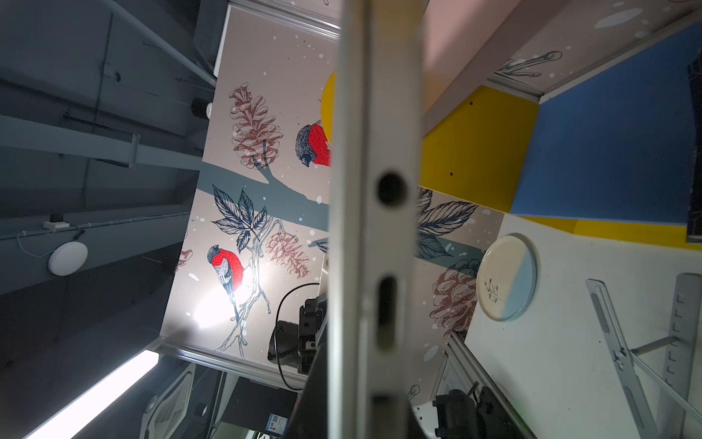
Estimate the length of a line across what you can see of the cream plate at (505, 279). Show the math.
Real size ≈ 20.4 cm
Edge pixels: (506, 236), (506, 321)
Apparent size = 321 - 236 = 85 px
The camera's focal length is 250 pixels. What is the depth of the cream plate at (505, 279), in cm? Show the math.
Depth = focal length × real size / apparent size = 250 × 20.4 / 85 = 60.0 cm
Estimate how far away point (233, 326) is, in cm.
81.4
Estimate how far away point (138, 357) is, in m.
0.683
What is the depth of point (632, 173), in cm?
27.6
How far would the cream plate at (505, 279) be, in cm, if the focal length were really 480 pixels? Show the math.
Depth = focal length × real size / apparent size = 480 × 20.4 / 85 = 115.2 cm
